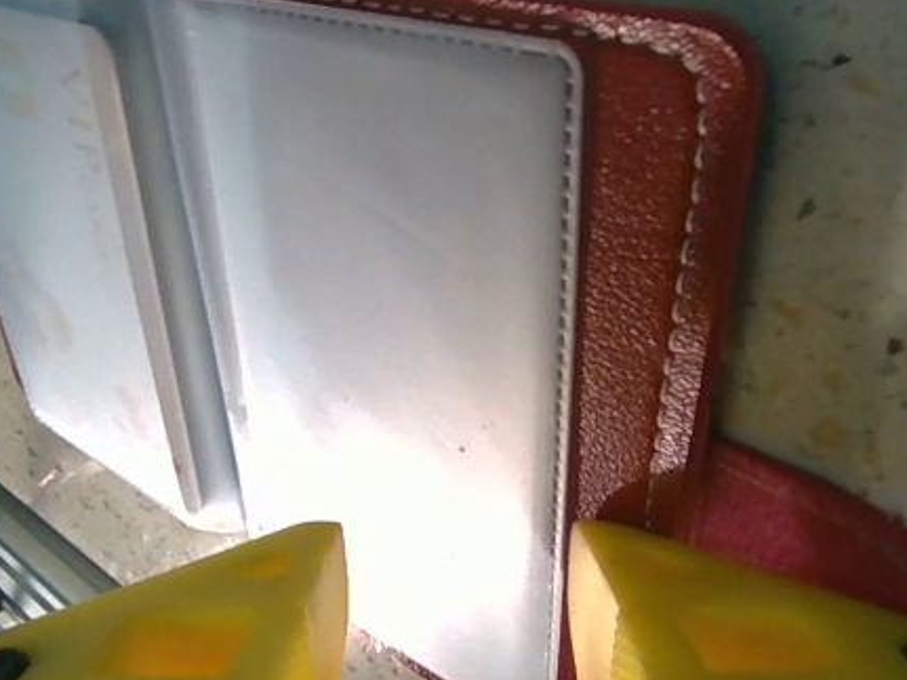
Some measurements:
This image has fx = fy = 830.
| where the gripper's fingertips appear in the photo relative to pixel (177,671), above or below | above |
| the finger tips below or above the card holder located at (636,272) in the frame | below |
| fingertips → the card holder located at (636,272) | 1.6 in |
